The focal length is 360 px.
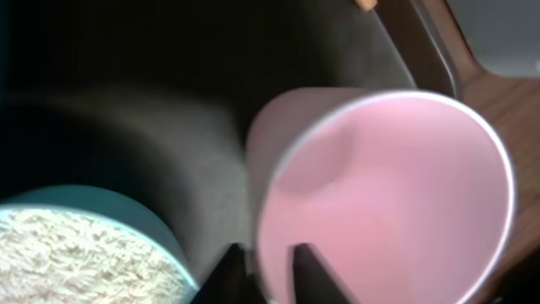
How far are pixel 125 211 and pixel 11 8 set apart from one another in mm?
88

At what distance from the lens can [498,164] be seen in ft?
0.321

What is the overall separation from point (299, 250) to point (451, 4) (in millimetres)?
143

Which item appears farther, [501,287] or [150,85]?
[501,287]

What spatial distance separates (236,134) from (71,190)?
0.234 feet

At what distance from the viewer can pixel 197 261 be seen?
6.98 inches

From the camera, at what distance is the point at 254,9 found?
147mm

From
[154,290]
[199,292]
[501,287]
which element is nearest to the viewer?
[199,292]

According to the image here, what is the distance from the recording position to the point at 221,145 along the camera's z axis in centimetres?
16.2

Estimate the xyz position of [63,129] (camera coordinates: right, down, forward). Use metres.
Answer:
(-0.086, -0.009, 0.146)

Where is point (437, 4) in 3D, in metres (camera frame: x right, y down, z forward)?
(0.078, -0.069, 0.164)

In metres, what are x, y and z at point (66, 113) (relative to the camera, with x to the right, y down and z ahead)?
(-0.084, -0.016, 0.145)

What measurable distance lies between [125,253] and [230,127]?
0.073 m

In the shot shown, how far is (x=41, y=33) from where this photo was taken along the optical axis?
134 millimetres

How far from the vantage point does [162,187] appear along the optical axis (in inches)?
6.40

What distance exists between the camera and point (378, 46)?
0.536 feet

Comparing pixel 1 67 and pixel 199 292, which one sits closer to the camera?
pixel 199 292

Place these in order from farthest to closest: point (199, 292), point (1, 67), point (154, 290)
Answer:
point (154, 290), point (1, 67), point (199, 292)

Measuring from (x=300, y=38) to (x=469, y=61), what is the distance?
90mm

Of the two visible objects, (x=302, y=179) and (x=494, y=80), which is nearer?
(x=302, y=179)

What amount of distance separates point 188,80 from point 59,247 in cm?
9.1

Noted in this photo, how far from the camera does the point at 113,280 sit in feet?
0.532

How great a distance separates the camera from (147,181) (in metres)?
0.160
